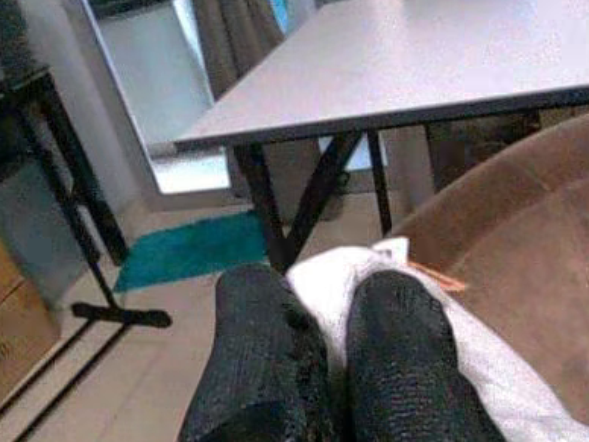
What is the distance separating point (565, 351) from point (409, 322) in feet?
1.399

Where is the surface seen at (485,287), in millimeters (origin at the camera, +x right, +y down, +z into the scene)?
(142, 50, 463)

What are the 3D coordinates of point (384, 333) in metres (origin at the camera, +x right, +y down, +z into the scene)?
(0.011, 0.013, 0.073)

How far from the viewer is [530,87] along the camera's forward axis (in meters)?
0.603

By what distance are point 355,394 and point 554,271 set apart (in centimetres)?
43.9

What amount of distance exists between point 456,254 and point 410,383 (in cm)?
43.0

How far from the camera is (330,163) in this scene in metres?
0.944

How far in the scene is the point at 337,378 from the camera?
77 mm

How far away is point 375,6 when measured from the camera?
3.433 feet

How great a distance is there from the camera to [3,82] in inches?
58.73

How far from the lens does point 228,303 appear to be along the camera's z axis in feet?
0.268

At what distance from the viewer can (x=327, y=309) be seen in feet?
0.279

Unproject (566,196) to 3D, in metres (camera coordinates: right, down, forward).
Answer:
(0.207, -0.018, 0.475)

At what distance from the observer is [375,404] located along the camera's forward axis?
0.063 m

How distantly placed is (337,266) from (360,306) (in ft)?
0.044

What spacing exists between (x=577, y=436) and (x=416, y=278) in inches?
1.18

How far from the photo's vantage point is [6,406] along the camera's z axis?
145.8 centimetres
